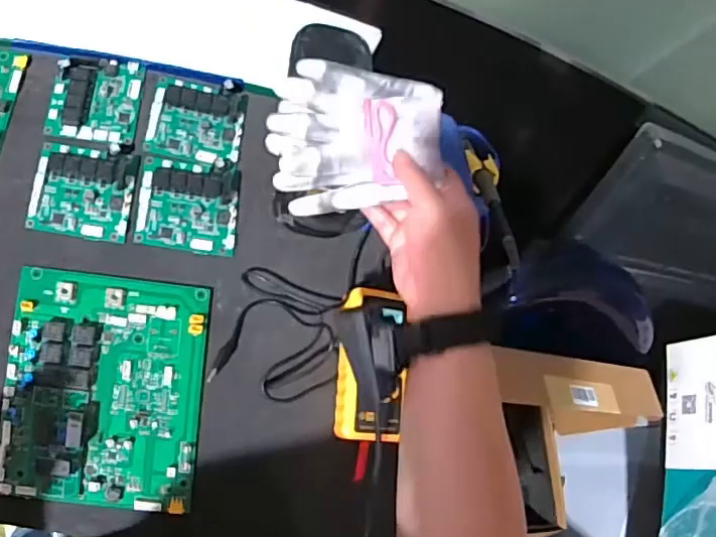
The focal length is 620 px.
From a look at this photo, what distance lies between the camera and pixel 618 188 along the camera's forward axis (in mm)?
934

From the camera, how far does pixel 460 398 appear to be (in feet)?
1.329

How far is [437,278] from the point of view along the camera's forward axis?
42.8cm

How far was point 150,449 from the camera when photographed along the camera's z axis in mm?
493

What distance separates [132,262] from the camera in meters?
0.534

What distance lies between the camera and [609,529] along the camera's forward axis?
1.086 m

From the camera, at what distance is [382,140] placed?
0.471 meters

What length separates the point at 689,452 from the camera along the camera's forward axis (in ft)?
2.798

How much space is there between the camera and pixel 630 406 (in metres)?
0.868
